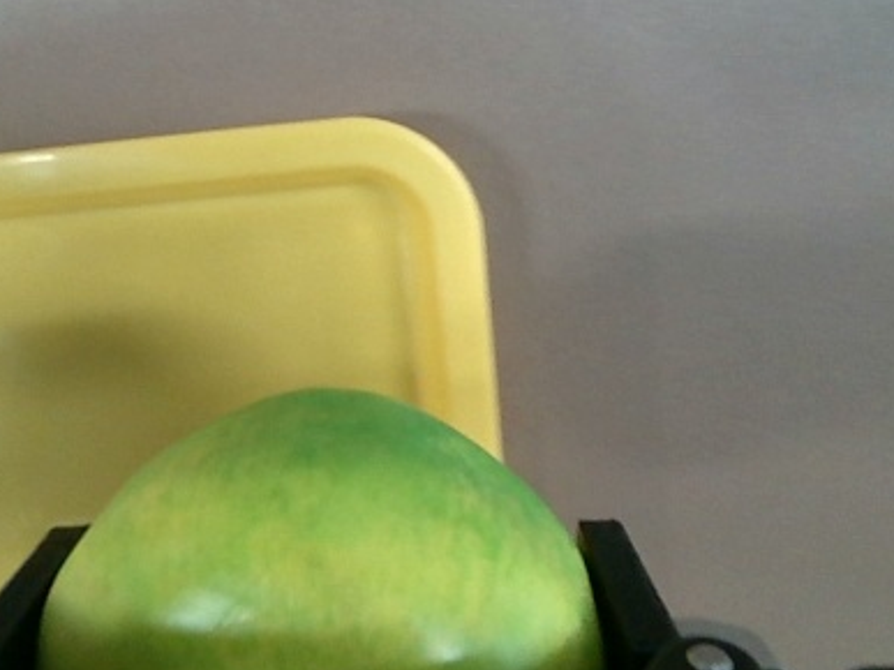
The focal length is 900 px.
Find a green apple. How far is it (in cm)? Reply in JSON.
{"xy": [322, 587], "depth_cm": 10.8}
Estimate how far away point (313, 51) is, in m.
0.282
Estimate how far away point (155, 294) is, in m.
0.295
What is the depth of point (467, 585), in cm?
11.1
